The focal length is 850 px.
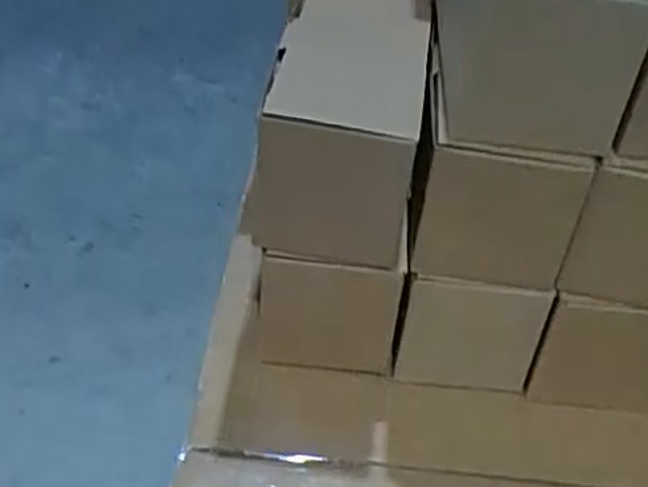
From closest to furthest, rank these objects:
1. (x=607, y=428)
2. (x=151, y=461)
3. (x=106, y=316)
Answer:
(x=607, y=428) < (x=151, y=461) < (x=106, y=316)

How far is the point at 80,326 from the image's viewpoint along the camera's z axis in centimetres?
168.0

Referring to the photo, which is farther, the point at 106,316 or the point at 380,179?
the point at 106,316

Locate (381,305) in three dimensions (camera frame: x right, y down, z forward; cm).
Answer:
(3.7, 4.0, 55.3)

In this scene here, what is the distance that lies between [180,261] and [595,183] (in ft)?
4.841

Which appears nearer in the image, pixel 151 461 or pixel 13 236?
pixel 151 461

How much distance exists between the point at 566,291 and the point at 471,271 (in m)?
0.063

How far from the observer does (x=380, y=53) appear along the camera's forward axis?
62.5 centimetres

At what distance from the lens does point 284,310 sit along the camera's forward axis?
0.567 metres

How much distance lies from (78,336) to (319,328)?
117.8 cm

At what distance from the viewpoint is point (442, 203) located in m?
0.500

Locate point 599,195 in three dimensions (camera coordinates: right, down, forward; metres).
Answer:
(0.159, -0.028, 0.488)

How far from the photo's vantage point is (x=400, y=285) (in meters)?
0.542

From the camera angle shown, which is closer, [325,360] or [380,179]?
[380,179]

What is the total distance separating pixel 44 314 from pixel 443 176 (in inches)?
53.42

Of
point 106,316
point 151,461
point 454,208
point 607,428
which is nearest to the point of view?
point 454,208

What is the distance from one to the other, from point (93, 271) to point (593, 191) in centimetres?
146.3

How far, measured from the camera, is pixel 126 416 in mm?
1502

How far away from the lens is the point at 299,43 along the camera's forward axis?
25.30 inches

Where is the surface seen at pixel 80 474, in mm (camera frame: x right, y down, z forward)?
(-399, 378, 1410)

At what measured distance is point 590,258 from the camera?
1.697ft

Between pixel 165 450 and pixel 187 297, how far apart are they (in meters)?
0.426

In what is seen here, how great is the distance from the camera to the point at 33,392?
5.109 ft
